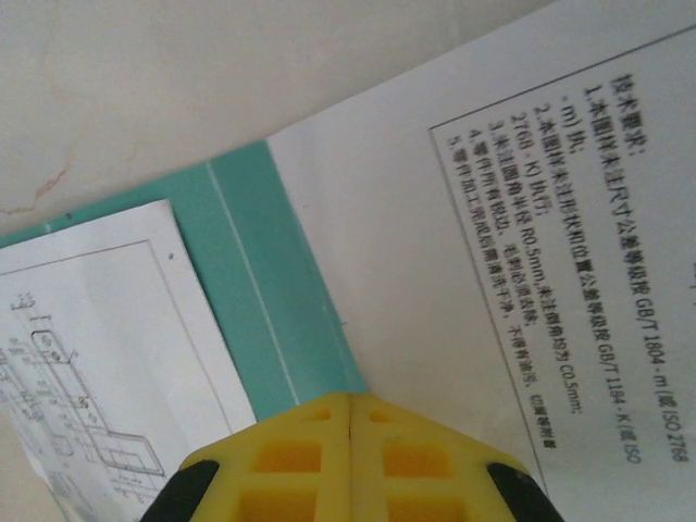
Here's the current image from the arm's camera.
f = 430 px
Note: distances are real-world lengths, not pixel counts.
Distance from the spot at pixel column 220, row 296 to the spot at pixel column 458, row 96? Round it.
It's about 3 in.
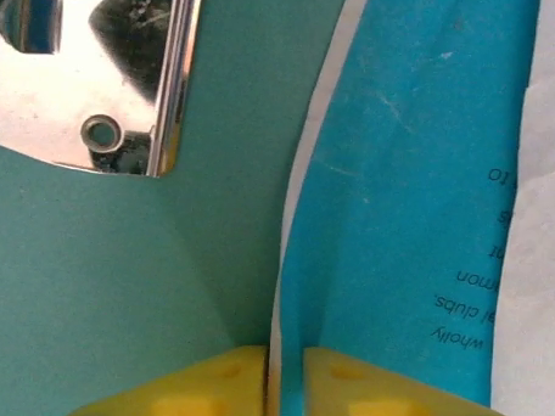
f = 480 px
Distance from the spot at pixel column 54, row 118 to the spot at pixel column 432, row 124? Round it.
It's about 2 in.
